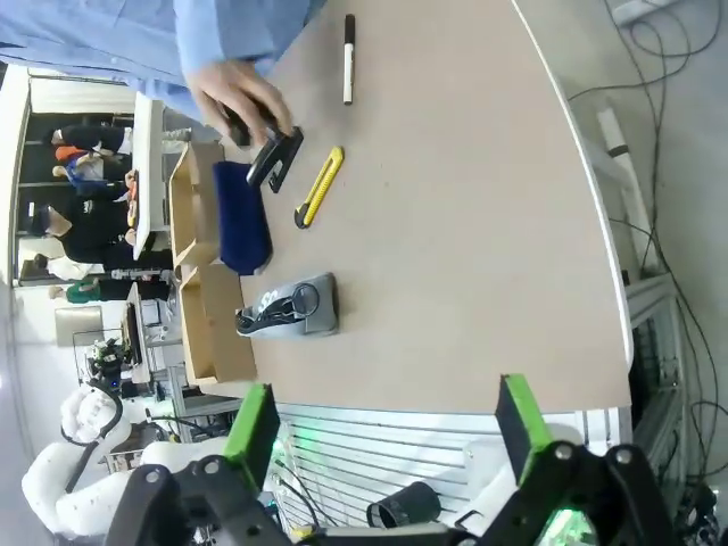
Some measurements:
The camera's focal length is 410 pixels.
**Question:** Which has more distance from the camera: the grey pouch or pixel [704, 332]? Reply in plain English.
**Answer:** As for pixel [704, 332] and the grey pouch, the farther away is pixel [704, 332].

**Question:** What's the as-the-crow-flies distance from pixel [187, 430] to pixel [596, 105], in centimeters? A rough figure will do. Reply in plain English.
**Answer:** Measured point to point, pixel [187, 430] and pixel [596, 105] are 264 cm apart.

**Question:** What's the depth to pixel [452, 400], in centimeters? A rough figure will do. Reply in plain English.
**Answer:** The z-distance from the camera to pixel [452, 400] is 41 cm.

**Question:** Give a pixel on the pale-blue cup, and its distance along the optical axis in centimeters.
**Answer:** I can't see the pale-blue cup here.

